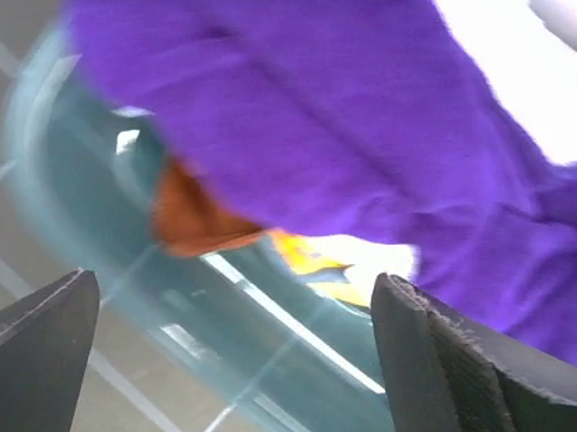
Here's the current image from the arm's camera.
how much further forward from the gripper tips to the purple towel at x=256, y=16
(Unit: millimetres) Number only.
132
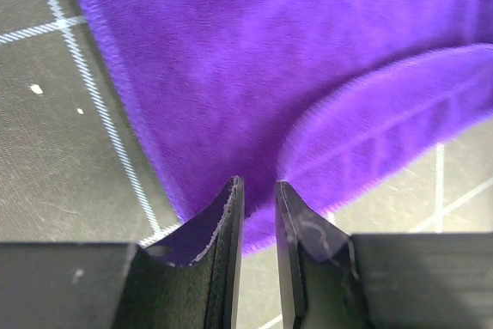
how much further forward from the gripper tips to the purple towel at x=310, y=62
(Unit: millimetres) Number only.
69
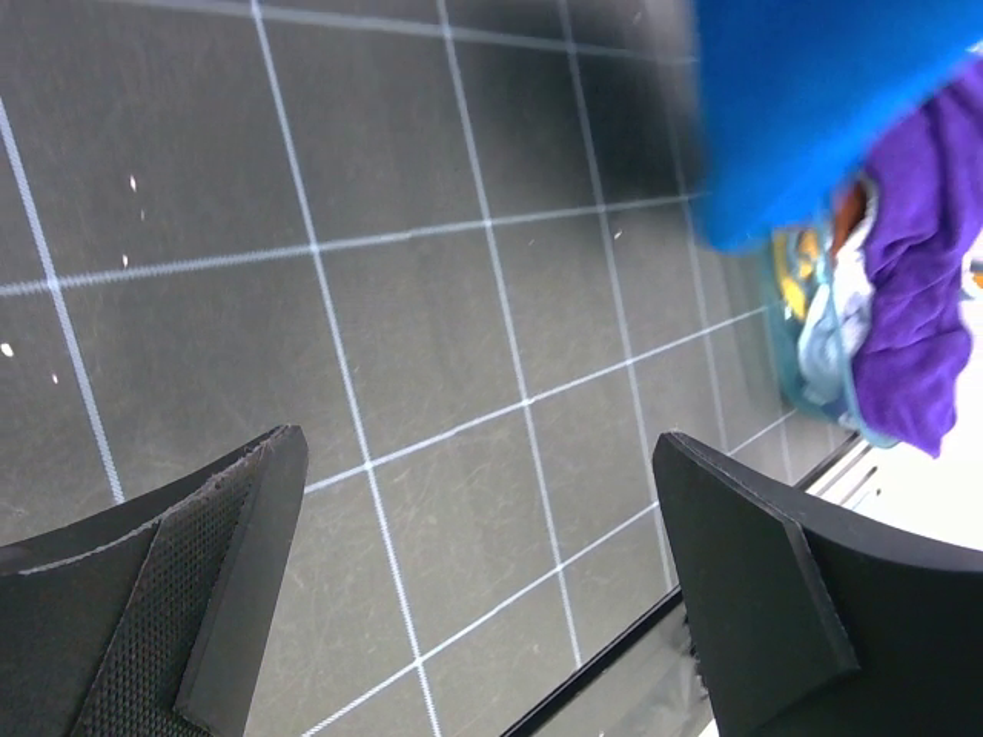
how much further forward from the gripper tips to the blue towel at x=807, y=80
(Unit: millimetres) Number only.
213
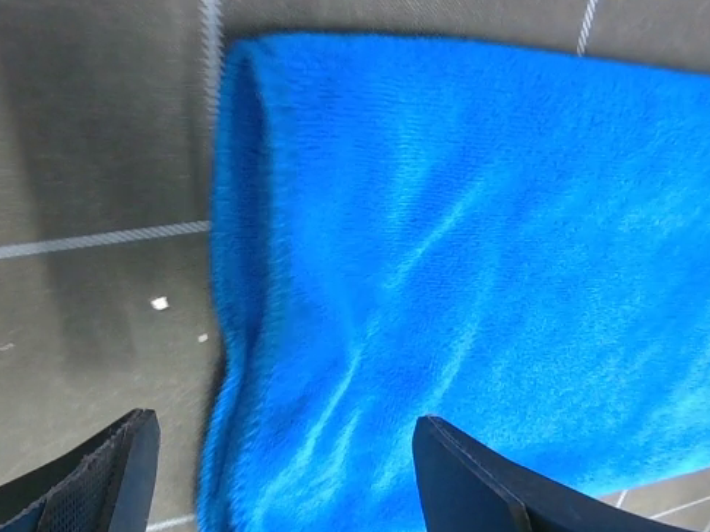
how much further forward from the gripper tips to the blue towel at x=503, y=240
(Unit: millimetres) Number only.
54
